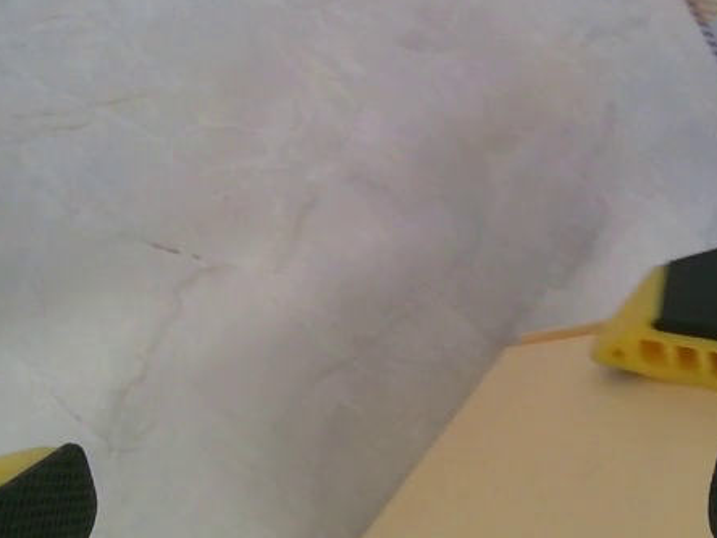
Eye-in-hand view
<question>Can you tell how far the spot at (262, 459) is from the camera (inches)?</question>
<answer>8.8 inches</answer>
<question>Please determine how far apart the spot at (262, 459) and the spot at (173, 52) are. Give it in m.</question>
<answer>0.161 metres</answer>
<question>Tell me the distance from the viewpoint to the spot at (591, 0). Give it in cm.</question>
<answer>48.3 centimetres</answer>
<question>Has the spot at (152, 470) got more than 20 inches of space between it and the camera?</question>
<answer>no</answer>
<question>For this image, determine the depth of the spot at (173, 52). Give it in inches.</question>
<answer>10.1 inches</answer>
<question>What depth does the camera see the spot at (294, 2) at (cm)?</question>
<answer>30.2 centimetres</answer>
